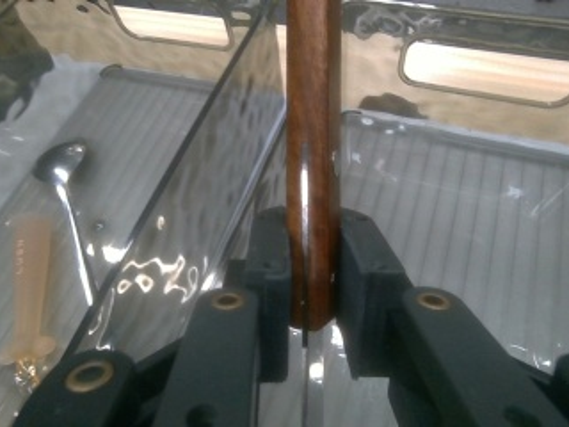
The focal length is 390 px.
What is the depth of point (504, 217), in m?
0.204
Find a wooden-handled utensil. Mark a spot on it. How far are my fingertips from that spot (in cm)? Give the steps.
Where the fingertips would meet: at (305, 236), depth ≈ 11.2 cm
Wooden-handled utensil: at (312, 134), depth ≈ 8.7 cm
Ahead = object depth − fingertip depth = 8.7 − 11.2 = -2.5 cm
Right of the fingertips ≈ -0.1 cm
Down from the fingertips ≈ -2.4 cm
Straight-line distance = √(ahead² + right² + down²) = √((-2.5)² + (-0.1)² + (-2.4)²) = 3.5 cm
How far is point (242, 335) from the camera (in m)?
0.061
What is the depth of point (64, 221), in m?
0.234
